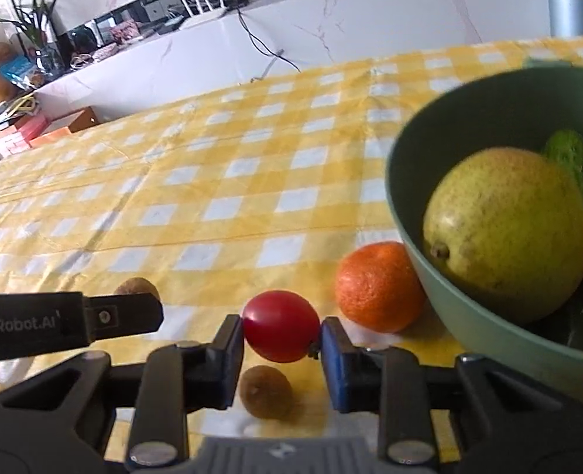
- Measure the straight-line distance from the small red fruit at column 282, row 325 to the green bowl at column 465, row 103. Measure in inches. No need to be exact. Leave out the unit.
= 6
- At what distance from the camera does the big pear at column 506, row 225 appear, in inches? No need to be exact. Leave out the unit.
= 5
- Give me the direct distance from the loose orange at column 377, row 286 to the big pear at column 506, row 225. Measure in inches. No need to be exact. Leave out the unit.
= 3
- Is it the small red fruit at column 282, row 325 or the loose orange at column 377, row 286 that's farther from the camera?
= loose orange
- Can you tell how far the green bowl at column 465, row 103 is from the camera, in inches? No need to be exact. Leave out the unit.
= 8
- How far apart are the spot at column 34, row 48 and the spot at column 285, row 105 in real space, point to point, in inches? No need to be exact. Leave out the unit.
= 84
